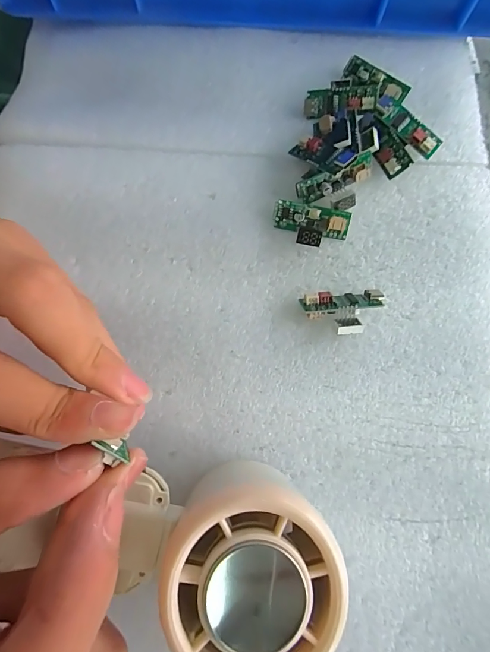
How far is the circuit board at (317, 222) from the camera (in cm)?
18.5
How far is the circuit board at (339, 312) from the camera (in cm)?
17.5
